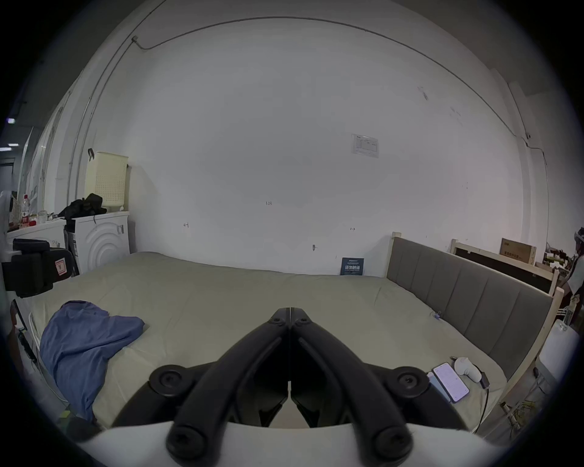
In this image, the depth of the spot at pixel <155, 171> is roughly 1085mm.
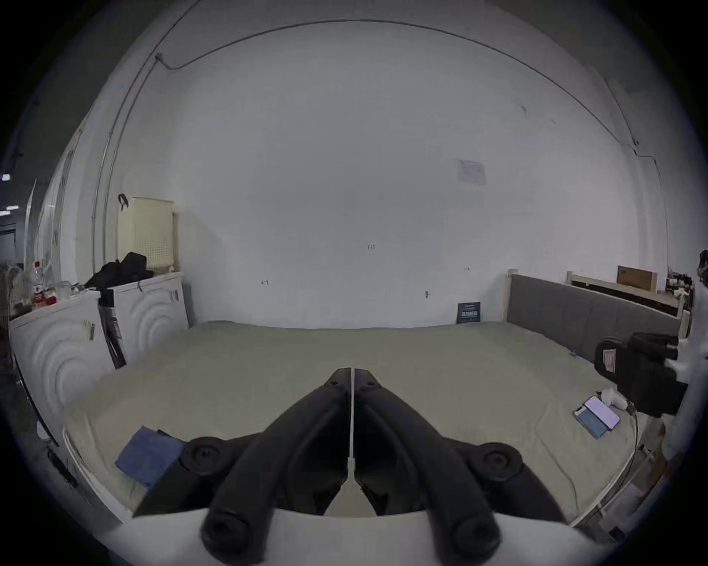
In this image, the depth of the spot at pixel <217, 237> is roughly 1139mm.
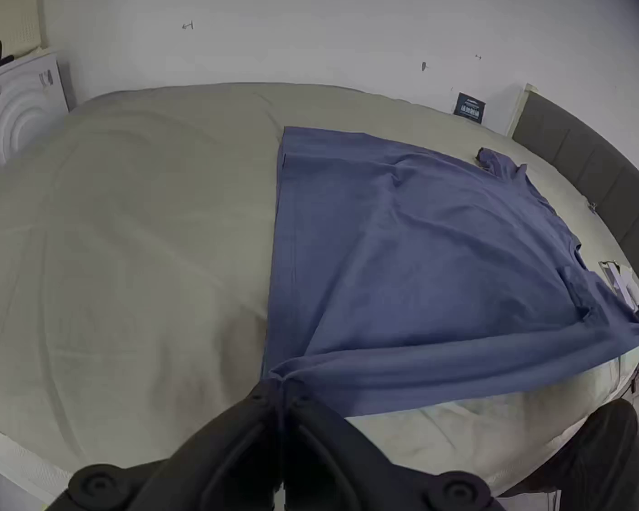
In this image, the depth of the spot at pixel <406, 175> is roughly 355mm.
